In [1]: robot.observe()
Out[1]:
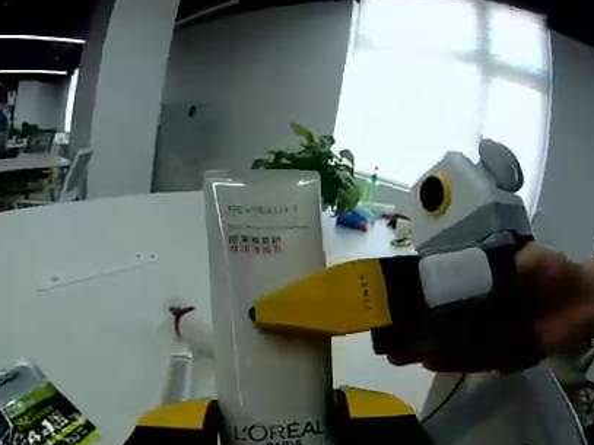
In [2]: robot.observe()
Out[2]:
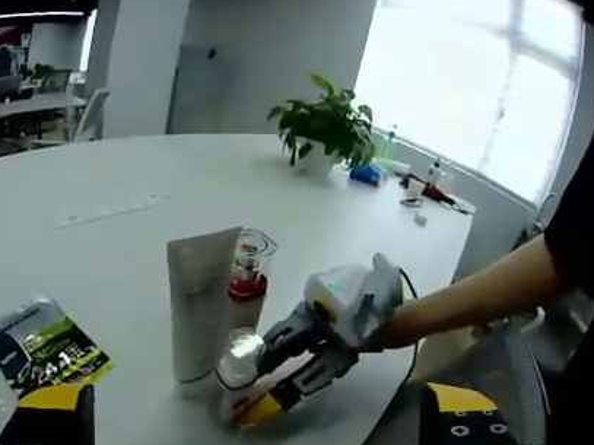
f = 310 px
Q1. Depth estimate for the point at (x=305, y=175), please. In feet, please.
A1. 3.6

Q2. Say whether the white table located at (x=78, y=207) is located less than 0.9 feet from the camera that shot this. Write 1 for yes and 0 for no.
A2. 0

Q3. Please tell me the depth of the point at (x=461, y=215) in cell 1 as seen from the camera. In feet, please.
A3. 0.5

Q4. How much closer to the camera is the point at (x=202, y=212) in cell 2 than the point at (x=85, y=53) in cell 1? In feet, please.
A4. 5.6

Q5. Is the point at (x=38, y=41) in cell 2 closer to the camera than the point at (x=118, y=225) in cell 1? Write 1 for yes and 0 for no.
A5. 0

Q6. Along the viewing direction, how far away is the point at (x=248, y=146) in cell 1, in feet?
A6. 10.1

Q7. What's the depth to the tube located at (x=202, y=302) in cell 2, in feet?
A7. 0.7

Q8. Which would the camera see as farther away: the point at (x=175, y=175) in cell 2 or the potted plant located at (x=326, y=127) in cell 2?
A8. potted plant located at (x=326, y=127) in cell 2

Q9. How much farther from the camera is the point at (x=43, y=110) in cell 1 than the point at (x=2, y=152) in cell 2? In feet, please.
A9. 6.1

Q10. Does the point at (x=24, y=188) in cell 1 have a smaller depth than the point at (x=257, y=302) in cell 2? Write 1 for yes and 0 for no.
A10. 0

